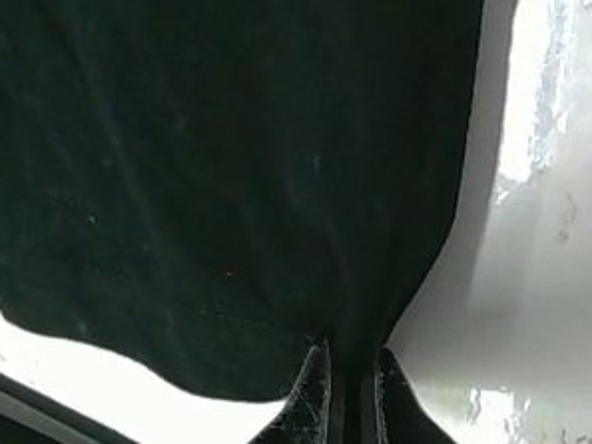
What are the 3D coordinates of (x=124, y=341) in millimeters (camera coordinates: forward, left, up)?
(184, 39, -28)

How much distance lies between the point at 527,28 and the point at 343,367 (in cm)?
6.2

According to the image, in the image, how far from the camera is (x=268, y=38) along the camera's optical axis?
0.430ft

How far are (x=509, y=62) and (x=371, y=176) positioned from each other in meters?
0.029

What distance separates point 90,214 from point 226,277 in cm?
4.0

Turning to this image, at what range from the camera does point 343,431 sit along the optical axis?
10.3cm

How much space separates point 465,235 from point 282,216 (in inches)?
1.36

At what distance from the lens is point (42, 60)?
0.167 meters

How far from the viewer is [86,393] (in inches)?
8.75

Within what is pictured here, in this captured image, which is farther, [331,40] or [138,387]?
[138,387]

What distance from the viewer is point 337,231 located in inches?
5.32

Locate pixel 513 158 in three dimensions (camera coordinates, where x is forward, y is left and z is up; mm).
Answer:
(117, -33, 10)

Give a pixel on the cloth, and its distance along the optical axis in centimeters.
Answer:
[132, 34], 14.6 centimeters

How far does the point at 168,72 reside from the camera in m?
0.145

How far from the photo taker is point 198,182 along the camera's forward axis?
0.493 feet

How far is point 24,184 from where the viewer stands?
0.607ft

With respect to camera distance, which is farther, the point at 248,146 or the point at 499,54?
the point at 248,146

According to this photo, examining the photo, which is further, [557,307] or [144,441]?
[144,441]
